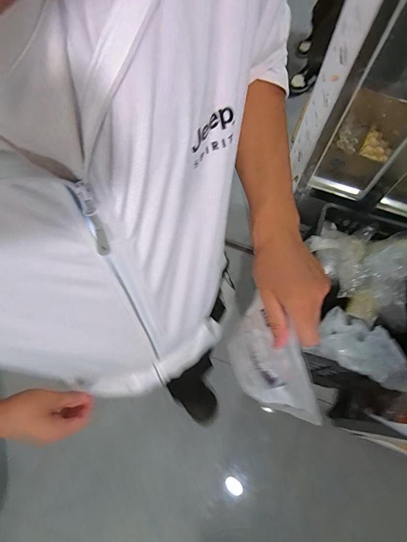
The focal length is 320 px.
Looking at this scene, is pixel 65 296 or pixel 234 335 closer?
pixel 65 296

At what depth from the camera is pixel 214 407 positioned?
130.5 cm

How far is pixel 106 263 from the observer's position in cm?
23.7

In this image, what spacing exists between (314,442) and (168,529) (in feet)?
2.261

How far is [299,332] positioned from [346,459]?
4.483 ft

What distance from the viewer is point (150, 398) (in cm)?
142.3

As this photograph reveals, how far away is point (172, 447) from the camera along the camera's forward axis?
1.360m

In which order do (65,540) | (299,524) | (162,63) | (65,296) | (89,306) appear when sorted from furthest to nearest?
(299,524)
(65,540)
(89,306)
(65,296)
(162,63)

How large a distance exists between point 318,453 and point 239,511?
411 mm

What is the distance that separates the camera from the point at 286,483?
1356 mm

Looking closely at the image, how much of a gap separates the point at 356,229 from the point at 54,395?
100.1 cm

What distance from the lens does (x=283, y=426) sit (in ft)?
4.813

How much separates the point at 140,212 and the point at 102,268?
5.1cm

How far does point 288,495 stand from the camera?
1.334m

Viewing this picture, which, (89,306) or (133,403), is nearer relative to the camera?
(89,306)

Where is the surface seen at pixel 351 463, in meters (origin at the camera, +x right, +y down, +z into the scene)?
(0.623, 0.812, 1.359)

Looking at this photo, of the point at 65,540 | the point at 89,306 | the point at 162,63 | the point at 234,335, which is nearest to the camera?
the point at 162,63

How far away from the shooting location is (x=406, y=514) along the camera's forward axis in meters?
1.242

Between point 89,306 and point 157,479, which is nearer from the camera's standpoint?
point 89,306

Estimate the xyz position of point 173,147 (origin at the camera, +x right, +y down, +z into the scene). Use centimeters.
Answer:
(-1.9, -7.9, 20.7)

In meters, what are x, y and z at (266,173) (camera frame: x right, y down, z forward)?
(0.071, -0.110, 0.363)

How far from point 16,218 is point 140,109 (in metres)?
0.090

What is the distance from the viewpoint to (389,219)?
108.4 cm
